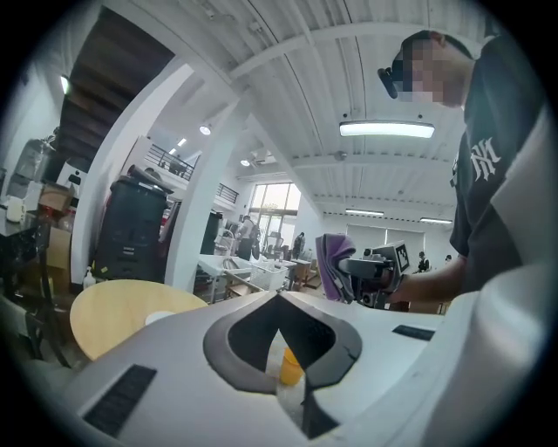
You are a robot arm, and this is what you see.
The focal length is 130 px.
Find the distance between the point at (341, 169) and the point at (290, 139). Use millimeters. 1253 mm
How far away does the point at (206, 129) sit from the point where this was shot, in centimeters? 414.7 cm
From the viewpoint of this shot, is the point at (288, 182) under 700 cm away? yes
